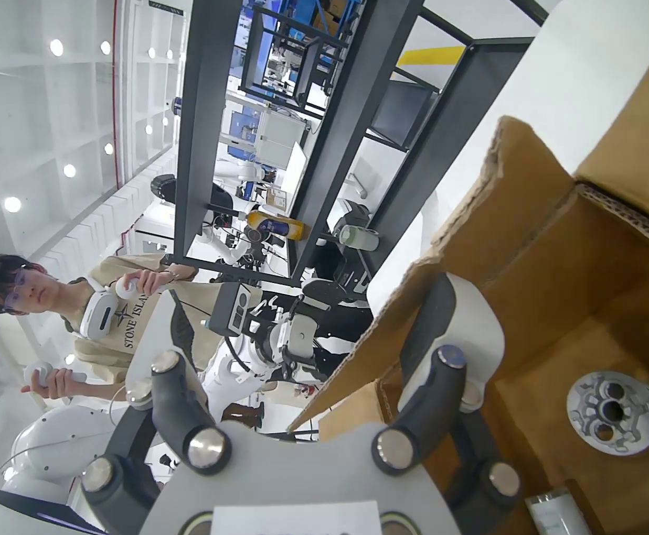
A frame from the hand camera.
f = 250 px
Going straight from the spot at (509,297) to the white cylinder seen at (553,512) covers 198 millimetres.
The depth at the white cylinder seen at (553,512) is 198 millimetres.
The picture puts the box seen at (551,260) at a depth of 163 millimetres.
